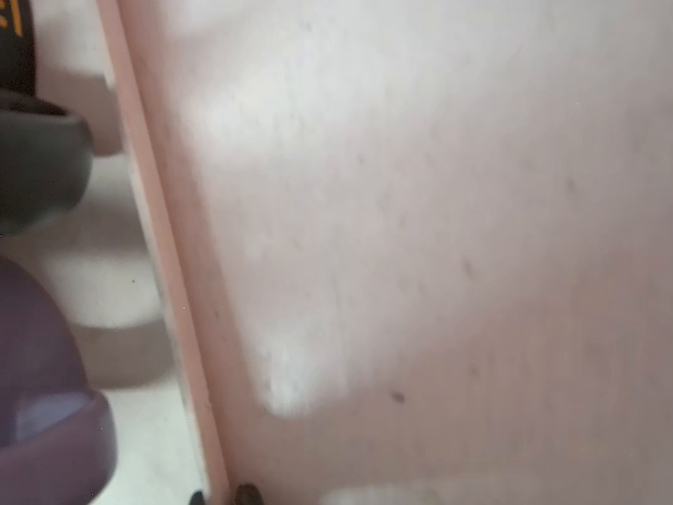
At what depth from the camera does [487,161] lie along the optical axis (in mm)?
75

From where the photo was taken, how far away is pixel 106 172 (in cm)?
9.0

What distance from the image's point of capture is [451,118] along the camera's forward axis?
0.075m

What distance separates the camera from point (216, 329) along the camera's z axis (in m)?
0.090

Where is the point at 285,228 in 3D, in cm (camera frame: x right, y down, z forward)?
(-1.1, -0.4, 8.3)

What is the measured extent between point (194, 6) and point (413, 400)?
8.1 cm

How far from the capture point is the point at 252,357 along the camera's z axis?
0.293 feet

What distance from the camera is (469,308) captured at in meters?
0.078

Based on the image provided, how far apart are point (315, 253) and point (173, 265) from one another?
0.031m

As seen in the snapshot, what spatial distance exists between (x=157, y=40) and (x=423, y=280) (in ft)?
0.224

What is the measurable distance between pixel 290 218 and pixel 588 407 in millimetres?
54

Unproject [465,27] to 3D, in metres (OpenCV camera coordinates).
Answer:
(0.018, -0.032, 0.073)

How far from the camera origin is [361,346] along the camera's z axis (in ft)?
0.274

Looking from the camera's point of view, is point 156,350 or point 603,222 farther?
point 156,350

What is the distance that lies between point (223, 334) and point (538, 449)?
58 mm

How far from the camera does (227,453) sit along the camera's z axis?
0.306 feet

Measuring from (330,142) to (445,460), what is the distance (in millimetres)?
57

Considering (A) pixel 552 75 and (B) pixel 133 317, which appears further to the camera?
(B) pixel 133 317

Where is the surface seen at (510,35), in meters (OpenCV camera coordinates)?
(0.024, -0.029, 0.072)

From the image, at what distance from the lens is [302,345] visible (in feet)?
0.283
